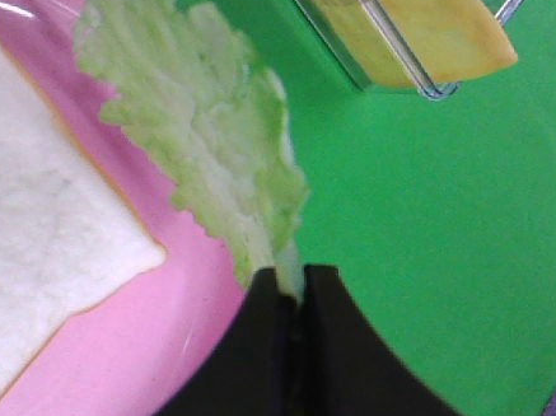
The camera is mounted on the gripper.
Query: I need the actual distance from the surface at [499, 409] to the surface at [452, 251], not the on-screen one. I need it in cm. Just the number.
Result: 9.8
Query: I need the actual distance from the surface at [453, 65] to the surface at [236, 15], not the on-screen one. I need it in cm. Just the number.
Result: 9.3
Query: I need the actual distance from the surface at [230, 289] to the surface at [78, 116], not the on-screen one. I need it in cm. Just the number.
Result: 8.5
